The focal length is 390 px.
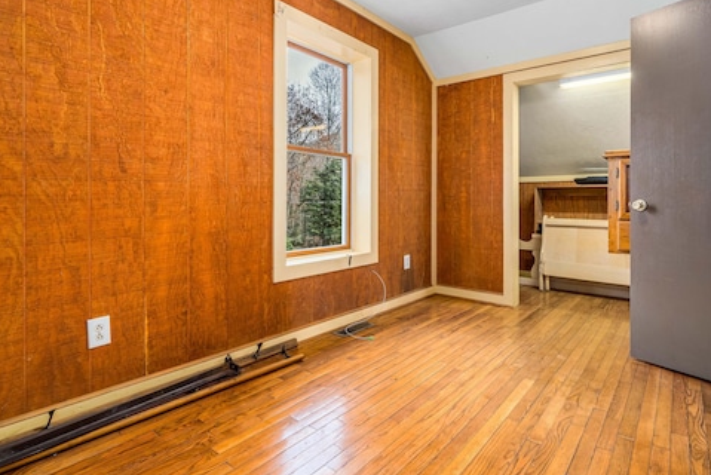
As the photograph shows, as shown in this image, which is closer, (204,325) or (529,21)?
(204,325)

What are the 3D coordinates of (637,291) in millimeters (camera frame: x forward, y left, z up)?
(2156, -1681, -320)

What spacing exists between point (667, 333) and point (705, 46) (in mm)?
1557

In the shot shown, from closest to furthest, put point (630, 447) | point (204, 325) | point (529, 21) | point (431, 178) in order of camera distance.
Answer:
1. point (630, 447)
2. point (204, 325)
3. point (529, 21)
4. point (431, 178)

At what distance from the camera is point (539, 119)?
3.97m

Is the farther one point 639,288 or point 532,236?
point 532,236

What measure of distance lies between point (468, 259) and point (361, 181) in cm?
131

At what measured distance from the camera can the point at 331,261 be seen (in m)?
2.85

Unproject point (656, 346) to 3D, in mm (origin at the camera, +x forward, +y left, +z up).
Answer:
(2096, -1738, -624)

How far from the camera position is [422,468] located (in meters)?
1.40

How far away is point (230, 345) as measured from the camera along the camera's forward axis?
90.5 inches

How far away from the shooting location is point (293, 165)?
9.04ft

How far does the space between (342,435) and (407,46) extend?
318 centimetres

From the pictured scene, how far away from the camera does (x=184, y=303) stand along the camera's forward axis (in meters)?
2.10

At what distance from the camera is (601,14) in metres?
2.52

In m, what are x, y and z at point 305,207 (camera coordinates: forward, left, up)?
(2.88, 0.35, 0.23)

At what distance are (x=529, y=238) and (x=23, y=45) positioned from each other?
4416mm

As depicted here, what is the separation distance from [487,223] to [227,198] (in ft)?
7.53

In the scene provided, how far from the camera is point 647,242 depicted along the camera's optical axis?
2.08 metres

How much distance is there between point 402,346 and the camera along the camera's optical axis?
8.38 feet

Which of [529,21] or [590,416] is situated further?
[529,21]

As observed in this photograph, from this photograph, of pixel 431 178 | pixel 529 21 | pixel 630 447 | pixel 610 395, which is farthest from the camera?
pixel 431 178

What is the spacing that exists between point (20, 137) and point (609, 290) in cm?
450
